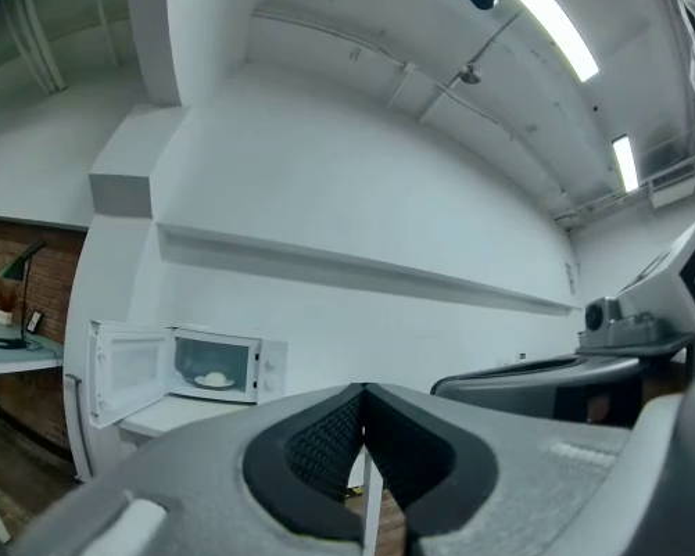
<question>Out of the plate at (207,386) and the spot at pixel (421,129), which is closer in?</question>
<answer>plate at (207,386)</answer>
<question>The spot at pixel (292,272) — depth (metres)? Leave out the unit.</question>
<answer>1.178</answer>
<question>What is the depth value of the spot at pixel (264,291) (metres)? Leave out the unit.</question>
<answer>1.103</answer>
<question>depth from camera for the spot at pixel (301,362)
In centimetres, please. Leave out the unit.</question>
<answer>107.5</answer>
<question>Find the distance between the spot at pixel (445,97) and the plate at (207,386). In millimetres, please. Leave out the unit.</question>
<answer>2587</answer>
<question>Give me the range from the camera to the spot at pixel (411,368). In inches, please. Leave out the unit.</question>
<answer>50.1</answer>
